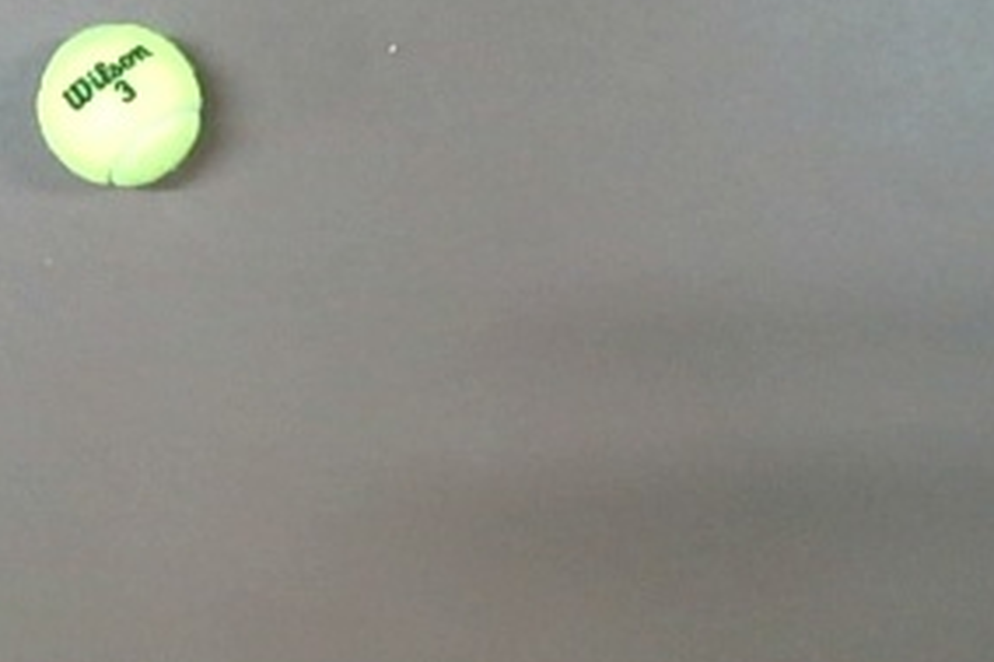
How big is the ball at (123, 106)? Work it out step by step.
True size ~ 6.8 cm
Endpoints: (36, 106), (201, 106)
Size in the image = 201 - 36 = 165 px
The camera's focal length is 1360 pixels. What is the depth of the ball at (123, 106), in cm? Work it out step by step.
Distance = focal length * true size / size in the image = 1360 * 6.8 / 165 = 56.0 cm
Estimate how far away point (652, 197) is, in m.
0.621
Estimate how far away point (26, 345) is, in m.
0.624
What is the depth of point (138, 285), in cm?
62.1
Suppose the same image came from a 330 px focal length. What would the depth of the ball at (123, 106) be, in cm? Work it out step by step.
Distance = focal length * true size / size in the image = 330 * 6.8 / 165 = 13.6 cm
